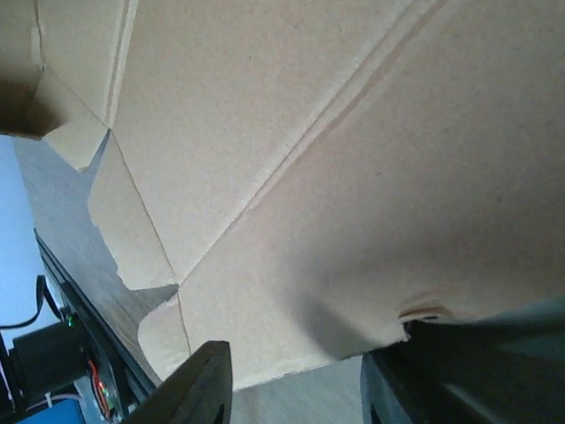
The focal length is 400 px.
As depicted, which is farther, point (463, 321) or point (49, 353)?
point (49, 353)

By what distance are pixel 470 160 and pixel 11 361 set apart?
16.97 inches

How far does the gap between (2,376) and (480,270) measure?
16.71 inches

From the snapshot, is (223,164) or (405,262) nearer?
(405,262)

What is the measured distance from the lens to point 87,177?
10.53 inches

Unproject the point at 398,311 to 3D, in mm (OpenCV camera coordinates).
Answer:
(25, 21, 83)

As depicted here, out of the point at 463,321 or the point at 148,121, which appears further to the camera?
the point at 148,121

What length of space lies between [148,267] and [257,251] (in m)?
0.101

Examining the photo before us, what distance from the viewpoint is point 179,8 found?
0.120 meters

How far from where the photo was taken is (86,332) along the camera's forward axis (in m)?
0.387

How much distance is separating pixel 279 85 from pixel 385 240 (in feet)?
0.147

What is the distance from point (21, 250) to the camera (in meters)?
0.630

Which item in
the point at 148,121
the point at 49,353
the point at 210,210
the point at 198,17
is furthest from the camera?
the point at 49,353

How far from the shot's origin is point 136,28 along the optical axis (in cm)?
14.4

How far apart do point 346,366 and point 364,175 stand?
5.4 centimetres

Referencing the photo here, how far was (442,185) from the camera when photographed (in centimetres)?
7.0

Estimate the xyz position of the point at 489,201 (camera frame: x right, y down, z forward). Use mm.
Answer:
(34, -2, 64)

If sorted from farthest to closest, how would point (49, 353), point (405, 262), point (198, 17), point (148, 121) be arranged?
point (49, 353), point (148, 121), point (198, 17), point (405, 262)

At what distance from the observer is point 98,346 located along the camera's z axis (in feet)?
1.156

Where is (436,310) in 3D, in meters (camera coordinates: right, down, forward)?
(0.030, 0.019, 0.076)

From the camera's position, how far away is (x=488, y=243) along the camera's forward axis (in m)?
0.066

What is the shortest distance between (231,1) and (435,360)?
0.098 meters

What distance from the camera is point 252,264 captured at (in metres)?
0.124
